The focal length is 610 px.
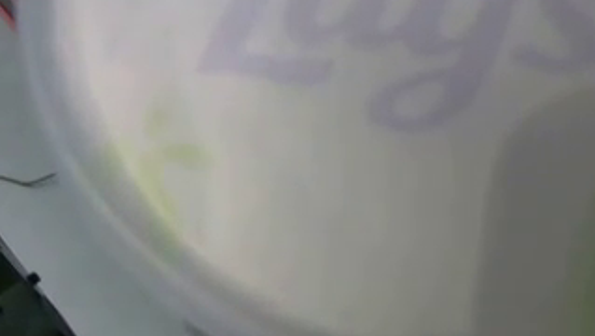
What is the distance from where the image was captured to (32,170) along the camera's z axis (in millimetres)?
1505

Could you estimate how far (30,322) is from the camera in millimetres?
482

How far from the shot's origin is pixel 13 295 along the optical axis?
1.649ft

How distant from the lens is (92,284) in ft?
4.469

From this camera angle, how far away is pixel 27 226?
1472 millimetres

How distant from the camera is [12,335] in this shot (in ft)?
1.564

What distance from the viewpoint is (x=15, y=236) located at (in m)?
1.462

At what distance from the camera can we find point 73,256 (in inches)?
55.14

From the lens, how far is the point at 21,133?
1563mm
